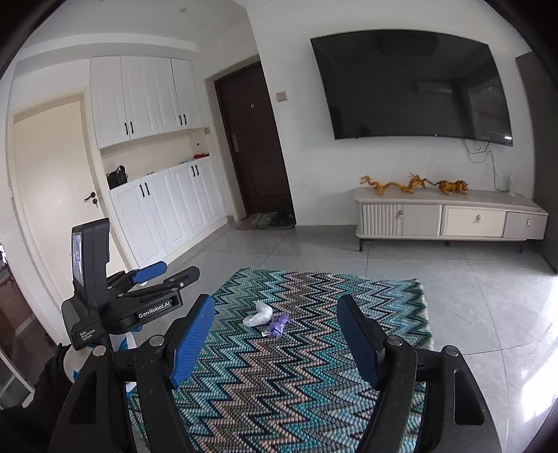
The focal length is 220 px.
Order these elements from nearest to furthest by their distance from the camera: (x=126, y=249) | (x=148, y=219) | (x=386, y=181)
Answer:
(x=386, y=181) < (x=126, y=249) < (x=148, y=219)

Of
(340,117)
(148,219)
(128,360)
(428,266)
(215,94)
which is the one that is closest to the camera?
(128,360)

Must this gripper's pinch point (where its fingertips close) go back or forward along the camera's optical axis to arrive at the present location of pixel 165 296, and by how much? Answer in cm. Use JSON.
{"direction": "forward", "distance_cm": 4.9}

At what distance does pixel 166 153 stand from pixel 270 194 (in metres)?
1.372

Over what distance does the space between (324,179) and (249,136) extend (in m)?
1.275

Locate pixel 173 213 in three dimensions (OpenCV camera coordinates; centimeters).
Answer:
(-106.4, -30.0, 204.7)

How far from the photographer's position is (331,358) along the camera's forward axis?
0.352 m

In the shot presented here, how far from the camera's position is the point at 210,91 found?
7.042 ft

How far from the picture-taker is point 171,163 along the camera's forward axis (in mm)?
2191

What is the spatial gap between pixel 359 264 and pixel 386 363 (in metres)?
1.421

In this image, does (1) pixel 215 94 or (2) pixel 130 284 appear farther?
(1) pixel 215 94

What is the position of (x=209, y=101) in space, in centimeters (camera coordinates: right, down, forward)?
(-81.9, -176.8, 216.9)

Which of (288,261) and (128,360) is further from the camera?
(288,261)

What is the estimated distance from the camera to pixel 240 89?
6.918 feet

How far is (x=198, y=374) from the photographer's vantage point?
0.367 m

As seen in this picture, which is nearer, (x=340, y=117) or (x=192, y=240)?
(x=340, y=117)

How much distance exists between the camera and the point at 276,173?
2.450m

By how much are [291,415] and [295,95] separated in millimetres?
1869

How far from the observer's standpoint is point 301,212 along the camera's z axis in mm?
1933

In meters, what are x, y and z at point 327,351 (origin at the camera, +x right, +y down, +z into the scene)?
(0.102, 0.211, 0.369)

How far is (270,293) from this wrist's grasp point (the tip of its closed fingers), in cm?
45.7

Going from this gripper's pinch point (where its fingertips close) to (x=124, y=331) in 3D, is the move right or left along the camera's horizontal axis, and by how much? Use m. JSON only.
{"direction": "left", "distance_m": 0.132}

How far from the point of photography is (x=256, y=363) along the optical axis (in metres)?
0.379

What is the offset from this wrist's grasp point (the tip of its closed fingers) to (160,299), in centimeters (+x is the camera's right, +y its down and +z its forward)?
(-10.7, 1.6, 4.3)

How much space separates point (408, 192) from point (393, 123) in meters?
0.513

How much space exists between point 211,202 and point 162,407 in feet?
8.756

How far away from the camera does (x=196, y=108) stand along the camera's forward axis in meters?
2.137
